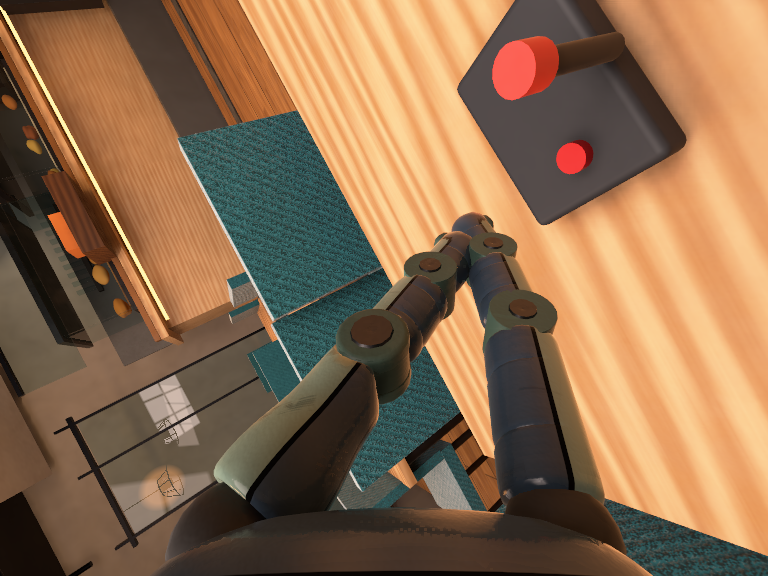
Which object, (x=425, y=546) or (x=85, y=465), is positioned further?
(x=85, y=465)

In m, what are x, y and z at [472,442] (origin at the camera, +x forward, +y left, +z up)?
(2.538, -0.645, -1.127)

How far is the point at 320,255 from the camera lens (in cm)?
91.5

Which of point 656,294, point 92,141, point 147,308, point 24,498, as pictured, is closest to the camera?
point 656,294

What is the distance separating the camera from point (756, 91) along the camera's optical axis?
23.2 centimetres

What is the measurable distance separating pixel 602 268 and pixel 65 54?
18.278ft

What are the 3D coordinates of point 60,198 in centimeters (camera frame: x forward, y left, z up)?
(299.8, 278.7, 77.1)

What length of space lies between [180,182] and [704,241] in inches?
180.01

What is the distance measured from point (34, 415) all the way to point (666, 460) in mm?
6661

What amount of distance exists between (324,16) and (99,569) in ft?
22.123

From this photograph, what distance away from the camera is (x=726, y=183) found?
0.264 metres

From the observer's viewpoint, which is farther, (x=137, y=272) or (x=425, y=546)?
(x=137, y=272)

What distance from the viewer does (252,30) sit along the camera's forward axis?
8.309 feet

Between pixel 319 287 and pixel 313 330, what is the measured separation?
13.0 cm

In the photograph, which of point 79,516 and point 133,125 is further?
point 79,516

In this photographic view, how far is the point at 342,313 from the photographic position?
98.7 cm

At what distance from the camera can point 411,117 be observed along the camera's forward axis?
50.7cm

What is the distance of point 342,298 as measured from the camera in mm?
996

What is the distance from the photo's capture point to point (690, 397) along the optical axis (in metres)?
0.355

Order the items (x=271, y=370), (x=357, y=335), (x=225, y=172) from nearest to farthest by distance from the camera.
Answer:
1. (x=357, y=335)
2. (x=225, y=172)
3. (x=271, y=370)

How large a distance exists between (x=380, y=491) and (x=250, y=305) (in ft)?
6.545

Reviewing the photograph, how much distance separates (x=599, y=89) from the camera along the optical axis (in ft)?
0.884

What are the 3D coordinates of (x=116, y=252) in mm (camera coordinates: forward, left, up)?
(3367, 2588, 343)
